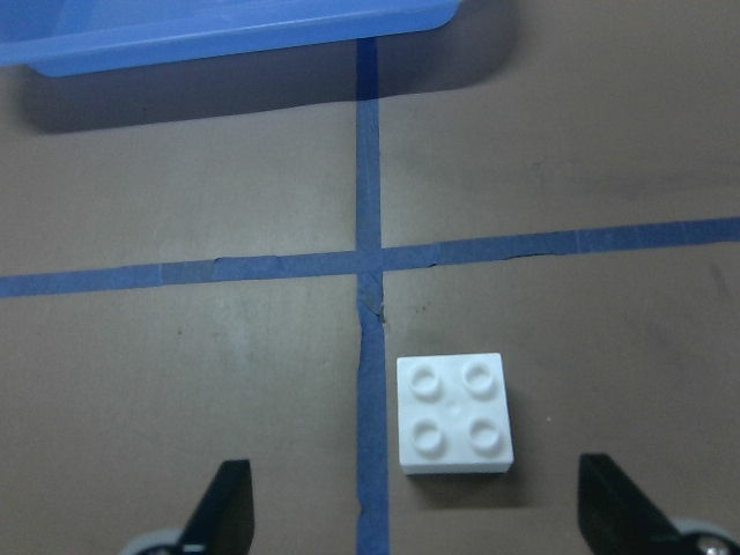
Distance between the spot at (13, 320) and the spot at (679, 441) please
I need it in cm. 25 cm
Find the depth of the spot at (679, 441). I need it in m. 0.16 m
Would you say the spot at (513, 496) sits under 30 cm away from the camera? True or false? True
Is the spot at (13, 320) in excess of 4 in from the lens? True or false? True
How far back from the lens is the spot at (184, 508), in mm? 175 mm
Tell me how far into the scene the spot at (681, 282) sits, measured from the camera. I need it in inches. 7 in
